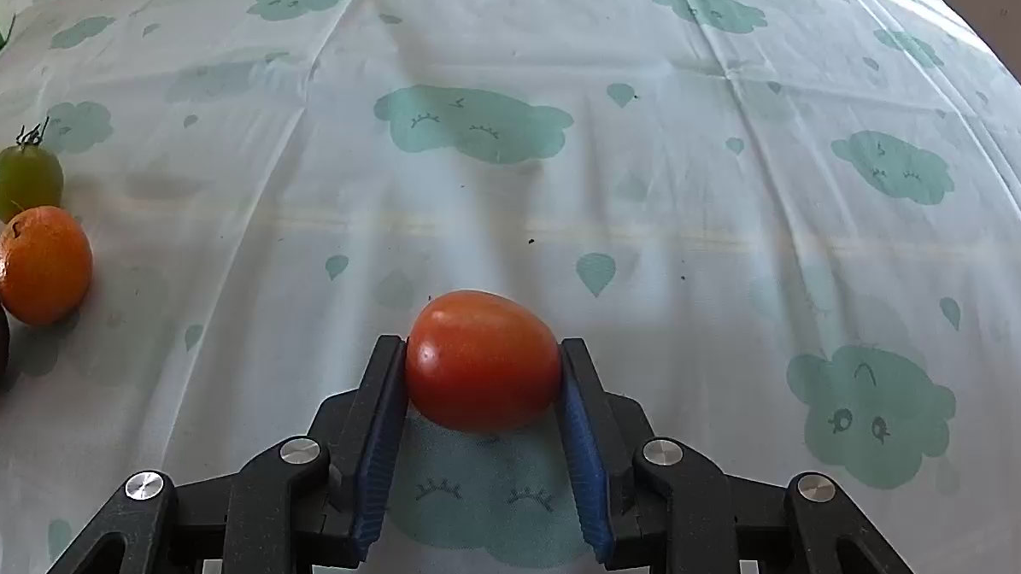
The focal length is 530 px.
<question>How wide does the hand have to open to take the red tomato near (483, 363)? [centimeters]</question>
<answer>The red tomato near (483, 363) has a width of 3.2 cm.</answer>
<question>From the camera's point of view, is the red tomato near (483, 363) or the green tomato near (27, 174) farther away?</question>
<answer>Of the green tomato near (27, 174) and the red tomato near (483, 363), the one sitting further away is the green tomato.</answer>
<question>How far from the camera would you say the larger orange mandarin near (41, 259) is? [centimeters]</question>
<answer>The distance from the camera to the larger orange mandarin near (41, 259) is 12.1 cm.</answer>
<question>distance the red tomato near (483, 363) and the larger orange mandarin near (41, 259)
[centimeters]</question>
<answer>The estimated distance from the larger orange mandarin near (41, 259) to the red tomato near (483, 363) is 13.8 cm.</answer>
